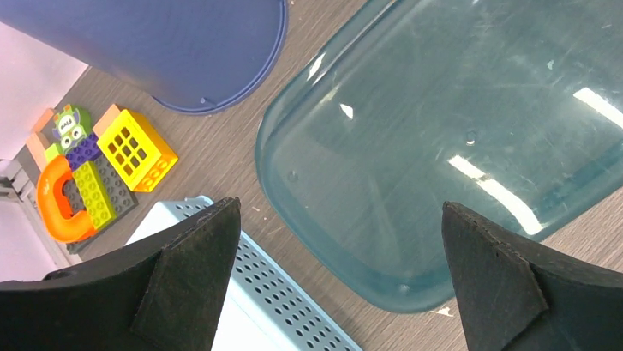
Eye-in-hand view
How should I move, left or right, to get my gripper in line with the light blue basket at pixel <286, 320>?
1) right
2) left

2

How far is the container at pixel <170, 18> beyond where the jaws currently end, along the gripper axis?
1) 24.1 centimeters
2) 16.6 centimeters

1

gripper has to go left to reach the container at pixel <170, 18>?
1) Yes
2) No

1

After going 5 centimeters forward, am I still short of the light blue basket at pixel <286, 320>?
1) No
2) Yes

1

